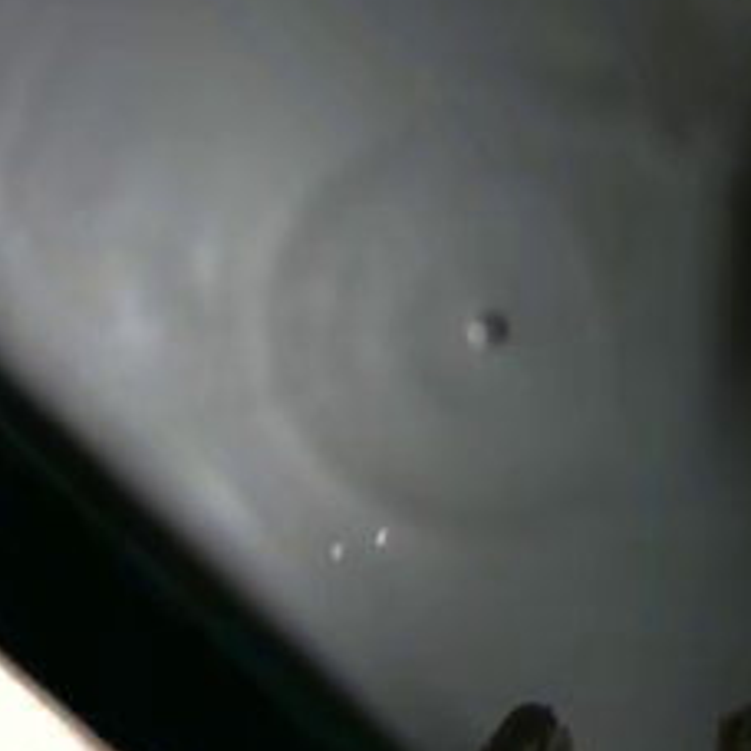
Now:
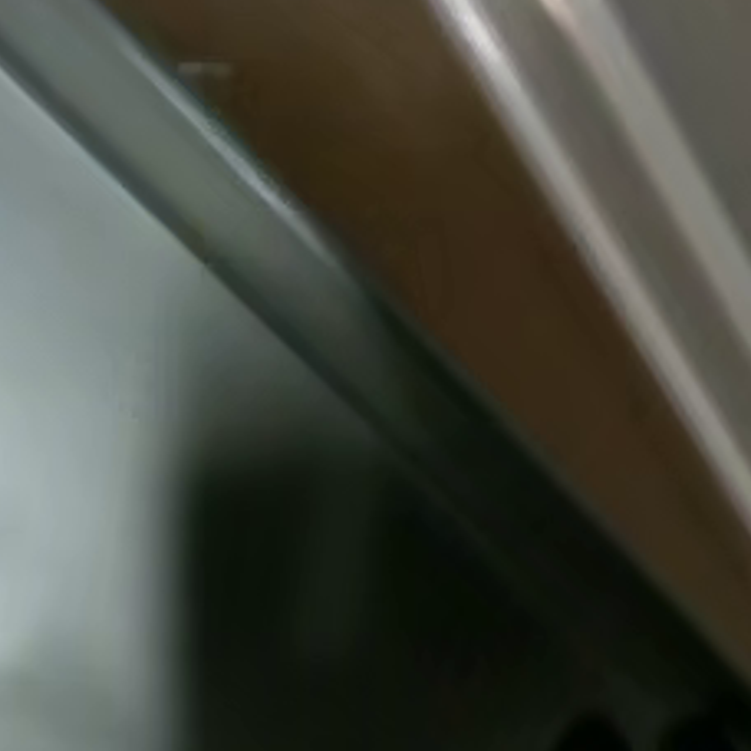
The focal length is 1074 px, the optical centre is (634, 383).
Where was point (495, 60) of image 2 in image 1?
out of view
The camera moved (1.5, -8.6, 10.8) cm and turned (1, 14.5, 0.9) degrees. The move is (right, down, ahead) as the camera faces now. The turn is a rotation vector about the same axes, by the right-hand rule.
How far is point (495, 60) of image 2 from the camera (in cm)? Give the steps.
Match in image 1: out of view, so can't triangulate
Estimated depth ≈ 9.9 cm
